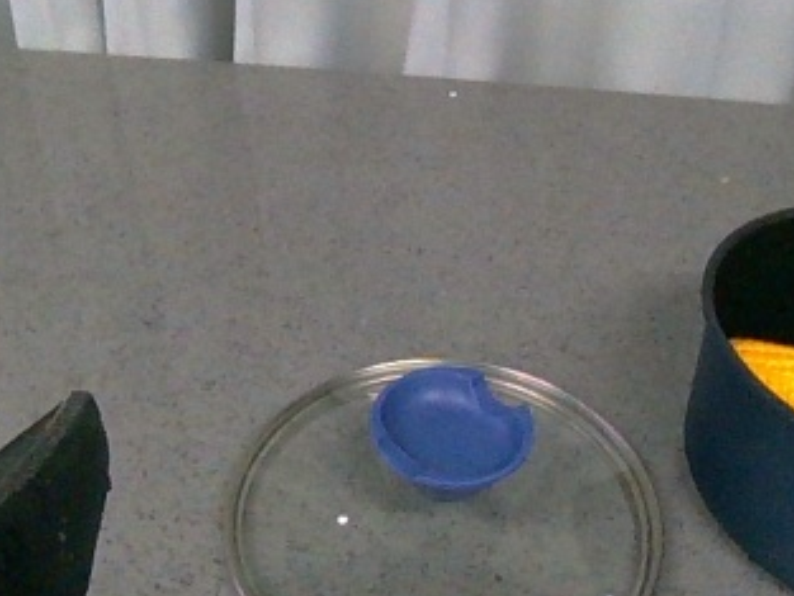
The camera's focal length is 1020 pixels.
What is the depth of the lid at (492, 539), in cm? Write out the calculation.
Real size ≈ 16.8 cm
Opposite edges: (229, 517), (661, 554)
Size in pixels = √((661 - 229)² + (554 - 517)²) = 434 px
Depth = focal length · real size / size in pixels = 1020 · 16.8 / 434 = 39.5 cm
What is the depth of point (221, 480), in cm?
41.8
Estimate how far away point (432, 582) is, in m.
0.376
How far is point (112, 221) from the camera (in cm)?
58.6
